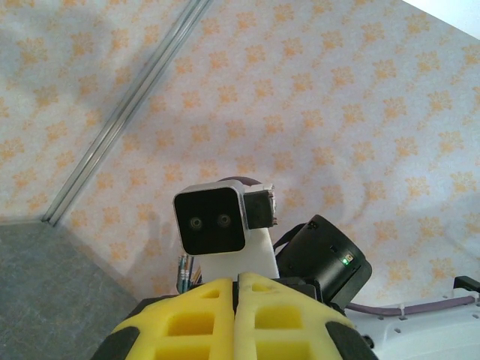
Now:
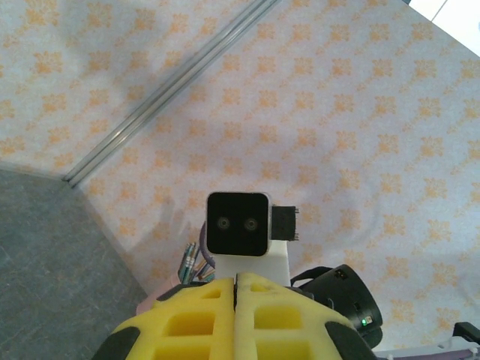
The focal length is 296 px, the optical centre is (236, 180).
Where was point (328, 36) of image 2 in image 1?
[273, 18]
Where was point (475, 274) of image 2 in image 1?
[458, 220]
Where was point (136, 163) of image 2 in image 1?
[112, 187]
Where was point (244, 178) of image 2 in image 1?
[221, 177]
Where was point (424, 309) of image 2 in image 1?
[419, 264]
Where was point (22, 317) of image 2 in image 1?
out of view
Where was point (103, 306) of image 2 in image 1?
hidden
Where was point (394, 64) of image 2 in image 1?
[343, 33]
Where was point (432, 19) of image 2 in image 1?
out of view
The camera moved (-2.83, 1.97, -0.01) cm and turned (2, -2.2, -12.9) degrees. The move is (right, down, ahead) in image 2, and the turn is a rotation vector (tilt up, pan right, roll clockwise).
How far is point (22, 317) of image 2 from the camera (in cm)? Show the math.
In image 1: out of view, so can't triangulate
Estimated depth ≈ 38.9 cm
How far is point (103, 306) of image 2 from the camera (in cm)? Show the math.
In image 1: hidden, so can't triangulate
Estimated depth ≈ 52.8 cm
